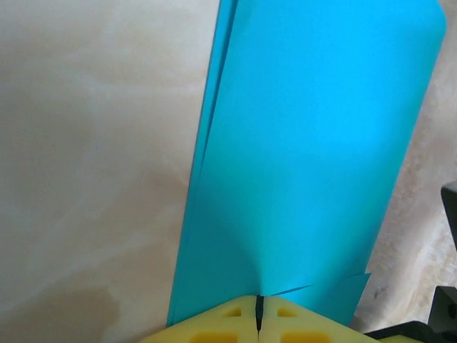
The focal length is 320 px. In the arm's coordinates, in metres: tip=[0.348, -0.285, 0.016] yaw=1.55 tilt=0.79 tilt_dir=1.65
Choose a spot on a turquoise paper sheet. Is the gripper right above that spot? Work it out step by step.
Turquoise paper sheet: pixel (319, 79)
Going straight down, the gripper lands at: (253, 308)
Error right in the picture ≈ 0.021 m
Error up in the picture ≈ 0.063 m
Picture right, in the arm's axes = (cos(yaw), sin(yaw)) = (cos(1.55), sin(1.55)) = (0.021, 1.000)
Picture up, in the arm's axes = (-sin(yaw), cos(yaw)) = (-1.000, 0.021)
Move = error right * picture right + error up * picture up = 0.021 * (0.021, 1.000) + 0.063 * (-1.000, 0.021) = (-0.063, 0.022) m
New position = tip + move = (0.348, -0.285) + (-0.063, 0.022) = (0.285, -0.263) m
Distance to move = sqrt((-0.063)^2 + 0.022^2) = 0.067 m
Lined up (within 0.02 m)? 0.067 >= 0.02, so no
